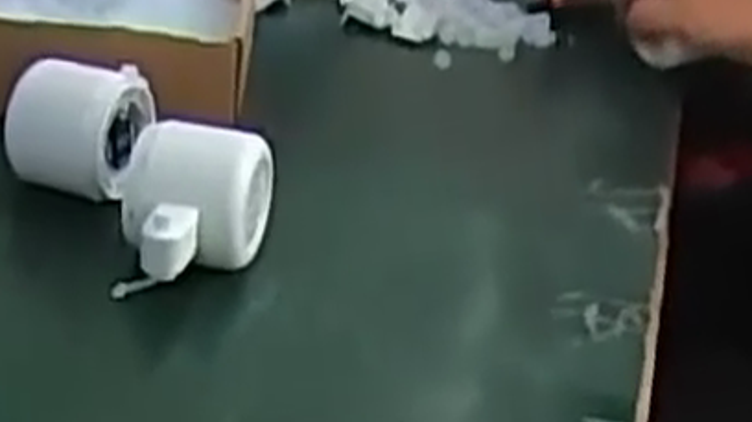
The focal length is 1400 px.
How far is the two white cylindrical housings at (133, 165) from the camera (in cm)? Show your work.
Edge pixels: (7, 160), (274, 160)
Physical size ≈ 11.9 cm
Apparent size = 274 - 7 = 267 px
Distance = focal length × physical size / apparent size = 1400 × 11.9 / 267 = 62.4 cm
